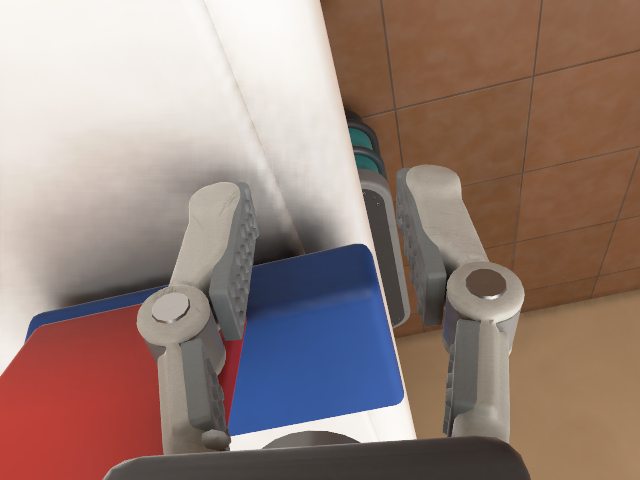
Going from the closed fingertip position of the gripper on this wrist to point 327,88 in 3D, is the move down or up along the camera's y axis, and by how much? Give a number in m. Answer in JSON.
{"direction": "up", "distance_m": 0.035}

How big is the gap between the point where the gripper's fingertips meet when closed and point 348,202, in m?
0.044

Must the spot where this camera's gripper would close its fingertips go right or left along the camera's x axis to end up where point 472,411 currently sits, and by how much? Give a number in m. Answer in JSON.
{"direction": "right", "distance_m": 0.021}

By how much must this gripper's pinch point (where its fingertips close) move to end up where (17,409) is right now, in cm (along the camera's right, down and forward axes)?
(-6.6, 3.9, -0.3)

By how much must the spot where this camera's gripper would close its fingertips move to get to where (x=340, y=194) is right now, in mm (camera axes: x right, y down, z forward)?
(5, -11, 37)

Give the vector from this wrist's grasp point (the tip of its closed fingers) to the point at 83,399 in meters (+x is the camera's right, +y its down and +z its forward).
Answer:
(-0.051, 0.036, -0.006)

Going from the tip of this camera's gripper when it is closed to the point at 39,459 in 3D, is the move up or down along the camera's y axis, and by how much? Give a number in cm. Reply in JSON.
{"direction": "down", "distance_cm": 4.3}

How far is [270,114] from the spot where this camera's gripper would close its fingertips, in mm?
30

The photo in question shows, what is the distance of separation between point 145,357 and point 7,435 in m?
0.030

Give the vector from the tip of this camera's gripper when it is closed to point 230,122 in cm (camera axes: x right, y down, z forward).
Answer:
(-2.2, -2.4, 0.2)

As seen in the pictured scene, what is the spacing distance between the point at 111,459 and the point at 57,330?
5.8cm

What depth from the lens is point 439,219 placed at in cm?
10.6

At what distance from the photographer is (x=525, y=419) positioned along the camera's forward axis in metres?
1.747

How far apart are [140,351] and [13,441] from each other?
0.098 ft

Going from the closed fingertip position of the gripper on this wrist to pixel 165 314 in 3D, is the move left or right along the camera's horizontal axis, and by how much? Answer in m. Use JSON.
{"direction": "left", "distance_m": 0.028}

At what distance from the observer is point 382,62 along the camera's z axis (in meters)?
1.098

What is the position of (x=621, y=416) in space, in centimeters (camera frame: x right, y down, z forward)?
(94.0, 55.1, 169.2)

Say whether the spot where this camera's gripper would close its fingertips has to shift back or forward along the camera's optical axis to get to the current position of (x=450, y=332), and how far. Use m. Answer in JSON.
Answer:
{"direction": "back", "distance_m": 0.022}

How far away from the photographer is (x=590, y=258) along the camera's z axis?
1.741 meters

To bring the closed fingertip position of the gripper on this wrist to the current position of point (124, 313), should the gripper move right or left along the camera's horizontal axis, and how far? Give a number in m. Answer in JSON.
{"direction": "left", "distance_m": 0.053}
